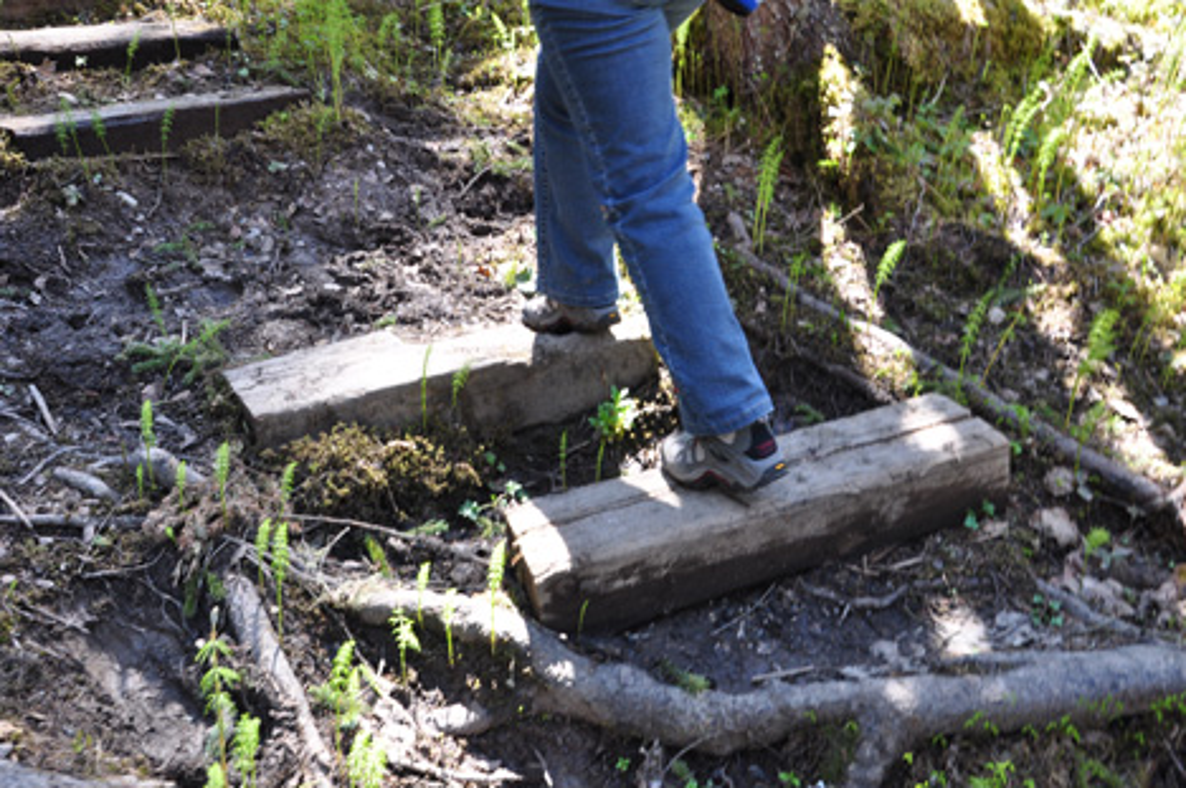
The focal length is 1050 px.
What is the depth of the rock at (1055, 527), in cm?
347.1
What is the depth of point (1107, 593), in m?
3.27
